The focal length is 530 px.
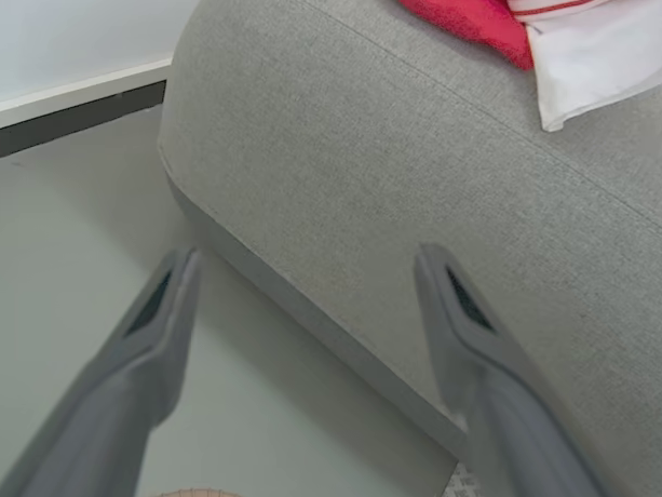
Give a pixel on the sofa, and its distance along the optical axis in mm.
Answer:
(523,239), 348 mm

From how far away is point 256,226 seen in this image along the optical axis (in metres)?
0.465

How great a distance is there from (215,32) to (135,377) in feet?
1.300

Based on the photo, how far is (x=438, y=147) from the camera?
0.358 metres

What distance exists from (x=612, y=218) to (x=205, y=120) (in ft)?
1.042

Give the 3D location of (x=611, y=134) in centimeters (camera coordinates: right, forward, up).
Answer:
(18.4, 35.0, 7.5)

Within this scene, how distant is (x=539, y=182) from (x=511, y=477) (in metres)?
0.305

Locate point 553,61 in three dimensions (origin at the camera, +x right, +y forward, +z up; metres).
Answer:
(0.147, 0.349, 0.124)

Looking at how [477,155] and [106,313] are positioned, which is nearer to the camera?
[477,155]

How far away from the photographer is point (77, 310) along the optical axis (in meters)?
0.503

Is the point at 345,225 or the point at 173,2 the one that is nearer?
the point at 345,225

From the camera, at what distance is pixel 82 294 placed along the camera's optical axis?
1.698ft

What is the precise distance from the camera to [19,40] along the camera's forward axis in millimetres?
521

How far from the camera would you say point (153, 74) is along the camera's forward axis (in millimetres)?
706

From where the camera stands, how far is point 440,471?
1.751ft

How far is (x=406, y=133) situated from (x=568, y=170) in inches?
4.16

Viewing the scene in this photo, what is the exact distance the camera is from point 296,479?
0.475m

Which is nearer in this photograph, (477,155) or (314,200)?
(477,155)
